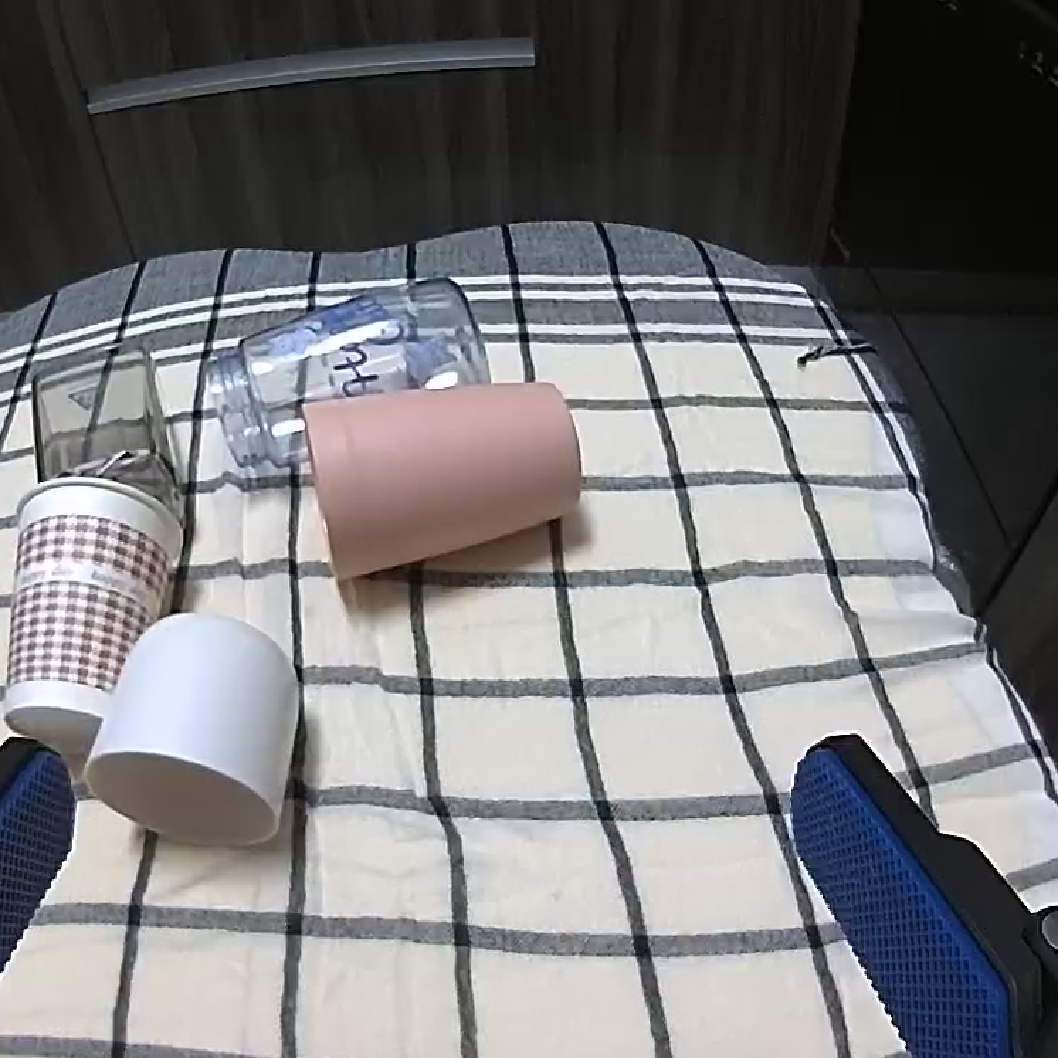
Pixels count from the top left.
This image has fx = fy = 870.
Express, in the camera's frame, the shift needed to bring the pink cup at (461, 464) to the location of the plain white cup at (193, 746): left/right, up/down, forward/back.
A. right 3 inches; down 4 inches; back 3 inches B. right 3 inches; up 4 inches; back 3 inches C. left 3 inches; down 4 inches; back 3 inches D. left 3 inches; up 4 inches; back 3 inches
C.
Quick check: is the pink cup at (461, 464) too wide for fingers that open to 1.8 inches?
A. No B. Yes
B.
